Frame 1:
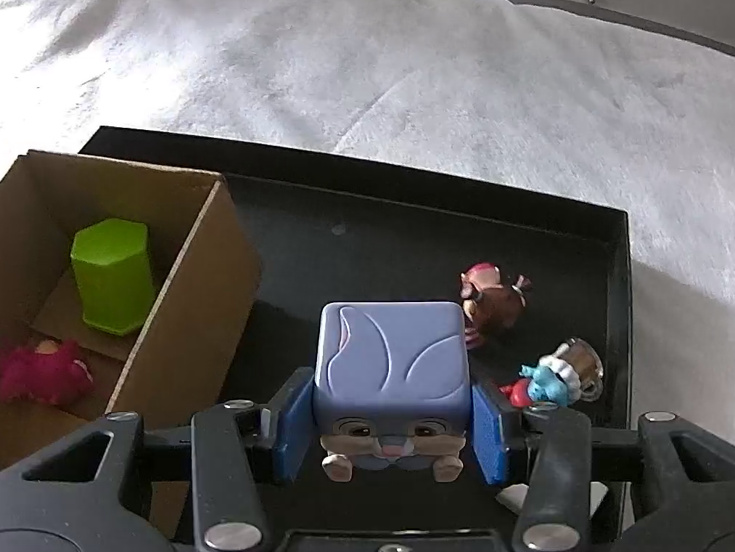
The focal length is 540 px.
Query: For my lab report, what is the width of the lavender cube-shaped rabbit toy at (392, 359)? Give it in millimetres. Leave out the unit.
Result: 38
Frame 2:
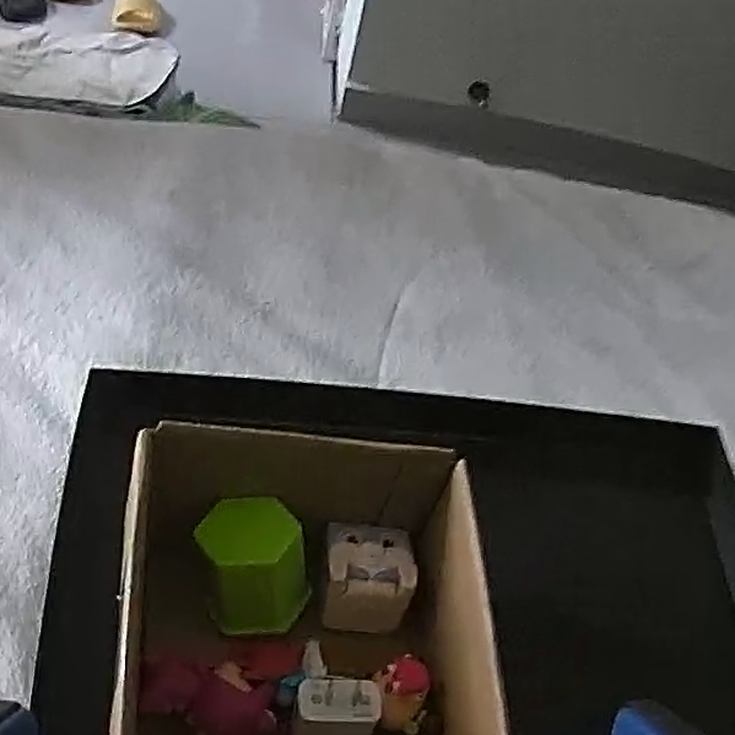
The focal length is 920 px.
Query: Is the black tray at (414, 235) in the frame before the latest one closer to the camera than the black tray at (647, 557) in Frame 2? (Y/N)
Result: Y
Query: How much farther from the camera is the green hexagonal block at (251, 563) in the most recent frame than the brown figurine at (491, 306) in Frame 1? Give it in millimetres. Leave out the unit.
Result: 124
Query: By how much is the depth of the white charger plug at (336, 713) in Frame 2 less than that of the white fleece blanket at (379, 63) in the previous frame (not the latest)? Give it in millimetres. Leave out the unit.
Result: 118
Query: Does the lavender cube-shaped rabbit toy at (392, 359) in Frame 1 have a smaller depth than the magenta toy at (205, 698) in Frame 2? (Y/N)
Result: Y
